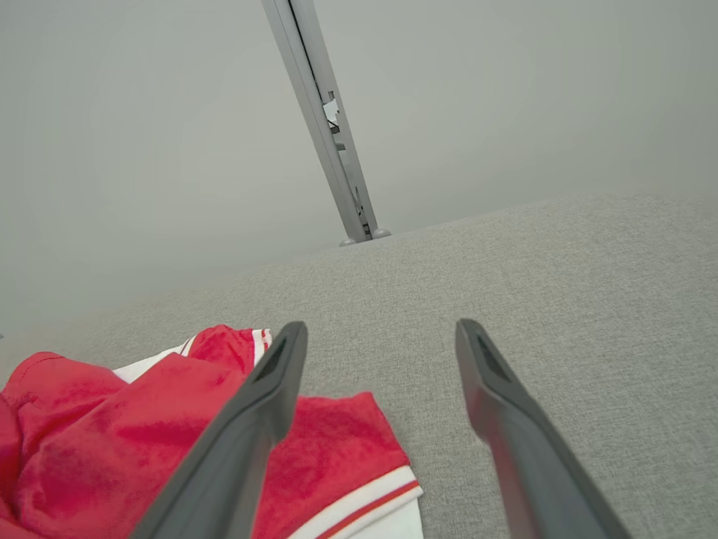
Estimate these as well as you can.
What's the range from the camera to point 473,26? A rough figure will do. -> Approx. 577 mm
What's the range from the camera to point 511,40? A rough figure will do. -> Approx. 581 mm
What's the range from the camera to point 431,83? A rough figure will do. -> Approx. 623 mm
